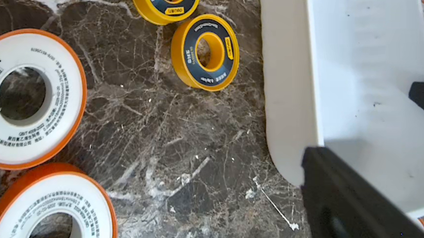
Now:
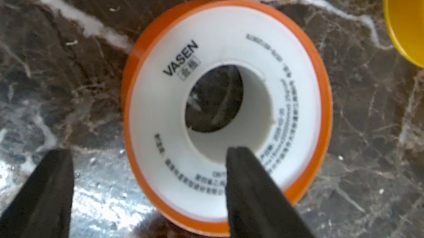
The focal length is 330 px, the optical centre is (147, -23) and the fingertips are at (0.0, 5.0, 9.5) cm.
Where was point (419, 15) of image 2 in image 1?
out of view
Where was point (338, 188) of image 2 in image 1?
[123, 104]
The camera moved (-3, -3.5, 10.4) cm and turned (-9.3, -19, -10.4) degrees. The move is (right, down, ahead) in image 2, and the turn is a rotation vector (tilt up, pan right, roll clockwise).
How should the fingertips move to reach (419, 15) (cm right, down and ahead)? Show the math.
Match in image 1: out of view, so can't triangulate
Estimated depth ≈ 13.0 cm
Right of the camera = (x − centre x) × depth / focal length = (419 − 147) × 13.0 / 330 = 10.7 cm
Down from the camera = (y − centre y) × depth / focal length = (15 − (-23)) × 13.0 / 330 = 1.5 cm
Offset = (right, down, depth) − fingertips = (10.7, 1.5, 13.0) − (0.0, 5.0, 9.5) = (10.7, -3.5, 3.5) cm
Is that point where the fingertips would close? no
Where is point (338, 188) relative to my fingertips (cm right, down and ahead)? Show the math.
Match in image 1: (123, 104)
Lens distortion: small
With the camera's turn undone = (123, 104) rotated by (9.3, 19, 10.4) degrees = (215, 51)
Shift in y = 51 − 188 = -137 px
Pixels from centre = 51 − (-23) = 74 px
Depth = (focal length × move down − pixels from centre × move ahead) / shift = (330 × (-3.5) − 74 × 10.4) / (-137) = (-1155 − 769.6) / (-137) = -1924.6 / (-137) = 14.0 cm
Right of the camera ≈ 8.1 cm
Down from the camera ≈ 8.4 cm
Offset = (right, down, depth) − fingertips = (8.1, 8.4, 14.0) − (0.0, 5.0, 9.5) = (8.1, 3.4, 4.5) cm
Is that point where the fingertips would close? no
